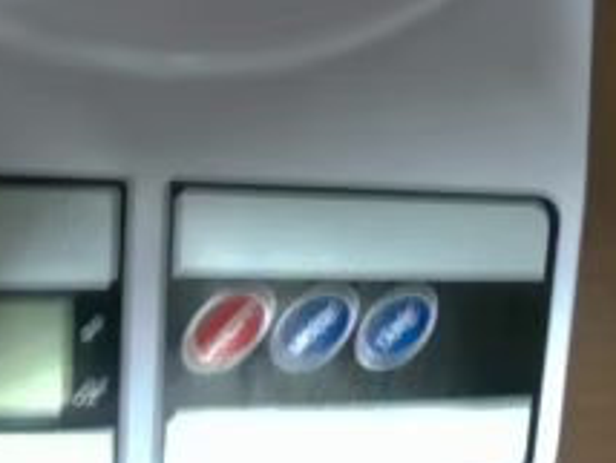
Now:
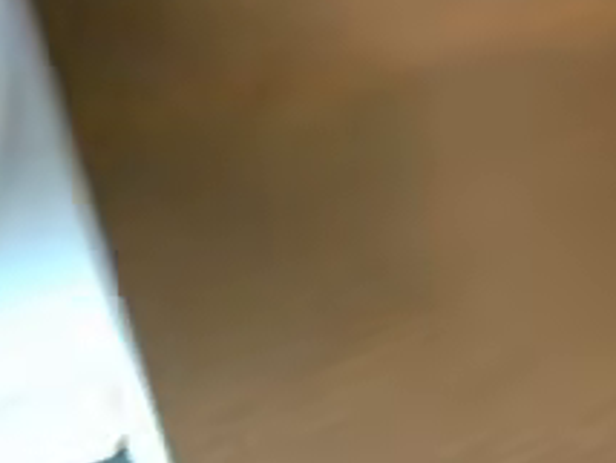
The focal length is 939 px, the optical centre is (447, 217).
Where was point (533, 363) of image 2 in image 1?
out of view
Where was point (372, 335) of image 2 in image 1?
out of view
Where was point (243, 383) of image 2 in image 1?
out of view
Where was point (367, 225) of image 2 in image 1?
out of view
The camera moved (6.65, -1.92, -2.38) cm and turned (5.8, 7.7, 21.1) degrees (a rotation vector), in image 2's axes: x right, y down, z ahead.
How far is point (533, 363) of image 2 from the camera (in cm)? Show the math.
Same point in image 1: out of view, so can't triangulate
Depth ≈ 25.7 cm
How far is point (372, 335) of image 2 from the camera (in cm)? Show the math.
Same point in image 1: out of view, so can't triangulate
Depth ≈ 23.8 cm
